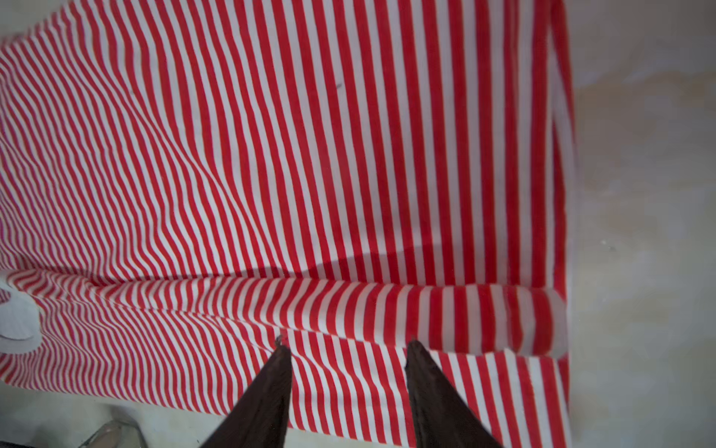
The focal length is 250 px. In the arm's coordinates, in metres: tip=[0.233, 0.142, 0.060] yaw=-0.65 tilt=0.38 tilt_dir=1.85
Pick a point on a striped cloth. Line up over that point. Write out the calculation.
Striped cloth: pixel (297, 168)
Going straight down, the gripper lands at: (366, 309)
Error right in the picture ≈ -0.043 m
Error up in the picture ≈ 0.062 m
Picture right, in the arm's axes = (cos(yaw), sin(yaw)) = (cos(-0.65), sin(-0.65)) = (0.796, -0.605)
Picture up, in the arm's axes = (-sin(yaw), cos(yaw)) = (0.605, 0.796)
Move = error right × picture right + error up × picture up = -0.043 × (0.796, -0.605) + 0.062 × (0.605, 0.796) = (0.003, 0.075) m
New position = tip + move = (0.233, 0.142) + (0.003, 0.075) = (0.236, 0.217) m
Distance to move = √(0.003² + 0.075²) = 0.075 m
Lined up before the move (within 0.02 m)? 0.075 ≥ 0.02, so no
